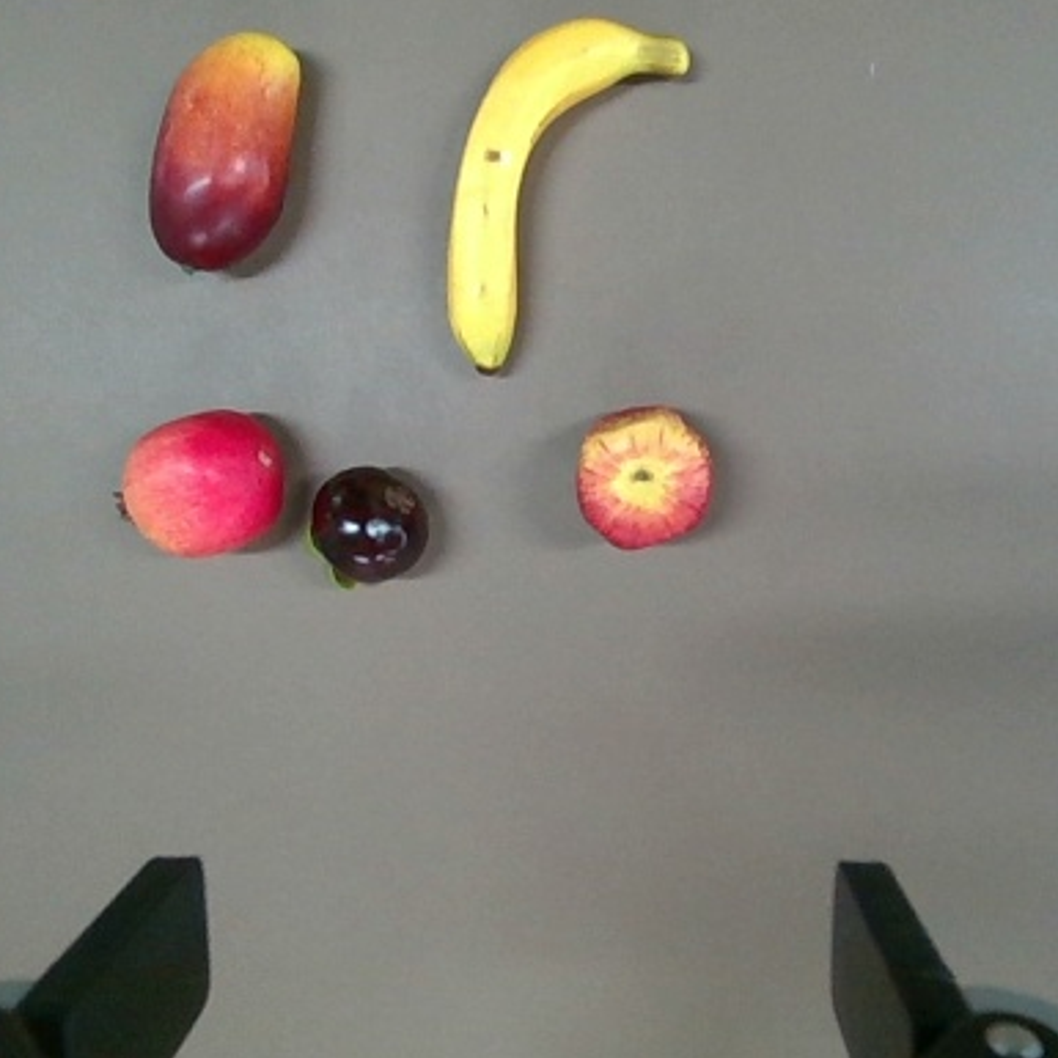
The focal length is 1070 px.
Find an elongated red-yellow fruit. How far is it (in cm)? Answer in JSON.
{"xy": [221, 171], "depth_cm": 52.2}
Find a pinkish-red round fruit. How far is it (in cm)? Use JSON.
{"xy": [201, 490], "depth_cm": 52.3}
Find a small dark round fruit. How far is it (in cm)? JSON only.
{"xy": [366, 518], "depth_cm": 53.4}
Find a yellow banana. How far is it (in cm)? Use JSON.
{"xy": [572, 61], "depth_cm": 52.1}
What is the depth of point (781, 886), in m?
0.597
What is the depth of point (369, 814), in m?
0.606
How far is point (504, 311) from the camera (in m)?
0.542
